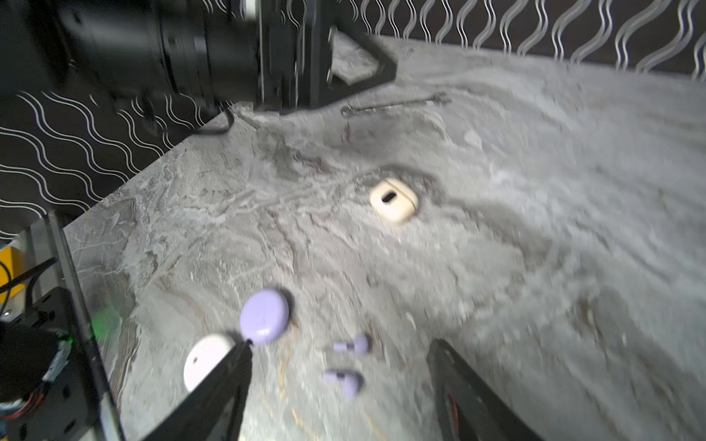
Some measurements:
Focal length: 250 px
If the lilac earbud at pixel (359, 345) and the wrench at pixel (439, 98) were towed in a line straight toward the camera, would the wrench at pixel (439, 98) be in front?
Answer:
no
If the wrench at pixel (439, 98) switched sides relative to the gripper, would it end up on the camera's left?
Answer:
yes
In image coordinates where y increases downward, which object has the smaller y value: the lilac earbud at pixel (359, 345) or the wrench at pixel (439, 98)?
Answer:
the wrench
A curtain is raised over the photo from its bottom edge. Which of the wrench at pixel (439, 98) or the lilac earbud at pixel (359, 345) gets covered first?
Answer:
the lilac earbud
